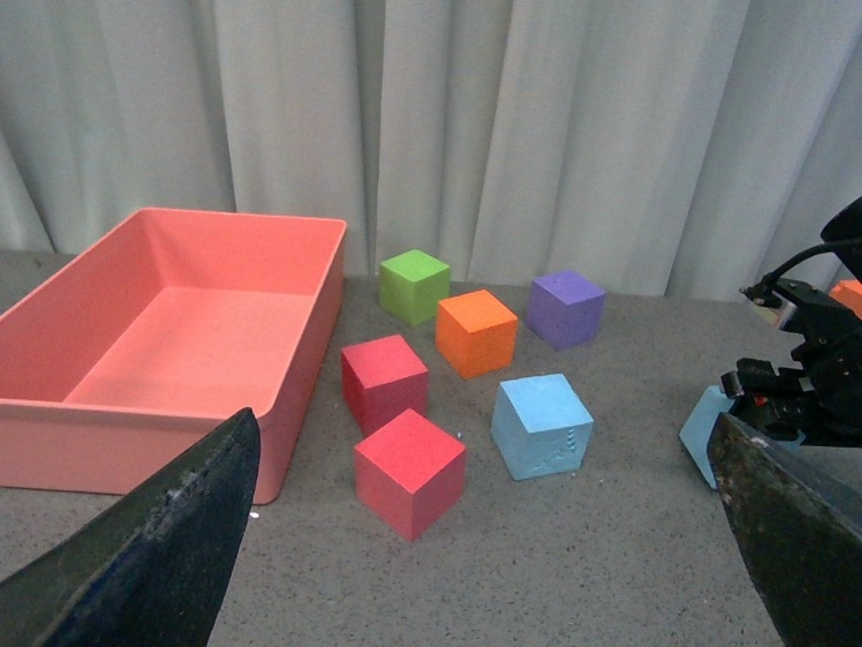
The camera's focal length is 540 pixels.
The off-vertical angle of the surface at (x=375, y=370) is 89 deg.
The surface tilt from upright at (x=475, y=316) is 88 deg.
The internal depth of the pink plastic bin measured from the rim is 99 millimetres.
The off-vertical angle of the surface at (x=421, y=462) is 88 deg.
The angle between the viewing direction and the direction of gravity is 57 deg.
